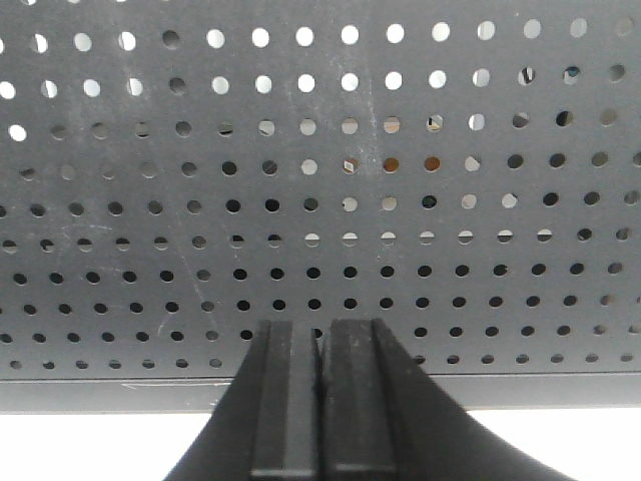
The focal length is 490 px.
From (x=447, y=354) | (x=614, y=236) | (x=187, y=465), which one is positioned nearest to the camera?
(x=187, y=465)

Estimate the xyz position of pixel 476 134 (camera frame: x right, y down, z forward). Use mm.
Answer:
(58, -33, 184)

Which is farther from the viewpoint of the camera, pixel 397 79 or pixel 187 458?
pixel 397 79

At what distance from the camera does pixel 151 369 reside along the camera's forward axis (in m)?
0.24

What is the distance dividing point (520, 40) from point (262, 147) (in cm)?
9.8

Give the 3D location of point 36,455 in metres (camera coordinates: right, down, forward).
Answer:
(-0.134, 0.110, 0.238)

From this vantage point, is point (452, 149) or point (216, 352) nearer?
point (452, 149)

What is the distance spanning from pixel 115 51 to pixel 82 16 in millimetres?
15

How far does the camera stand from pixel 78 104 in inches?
7.30

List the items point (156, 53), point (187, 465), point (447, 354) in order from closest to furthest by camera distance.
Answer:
point (187, 465)
point (156, 53)
point (447, 354)

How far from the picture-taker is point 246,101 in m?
0.18

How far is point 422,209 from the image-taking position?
0.20 metres

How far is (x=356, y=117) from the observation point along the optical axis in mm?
183

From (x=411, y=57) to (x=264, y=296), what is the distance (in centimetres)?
11.3

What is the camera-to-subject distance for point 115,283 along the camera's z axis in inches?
8.47

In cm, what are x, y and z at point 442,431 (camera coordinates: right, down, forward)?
(1.7, 2.9, 6.9)

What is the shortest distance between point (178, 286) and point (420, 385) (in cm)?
15.4

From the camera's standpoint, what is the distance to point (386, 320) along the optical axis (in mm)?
218

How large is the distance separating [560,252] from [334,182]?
0.10m

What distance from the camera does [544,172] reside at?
0.19 m

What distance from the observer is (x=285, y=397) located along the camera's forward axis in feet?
0.27

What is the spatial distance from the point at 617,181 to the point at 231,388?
17.2 centimetres

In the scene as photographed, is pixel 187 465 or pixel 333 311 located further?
pixel 333 311
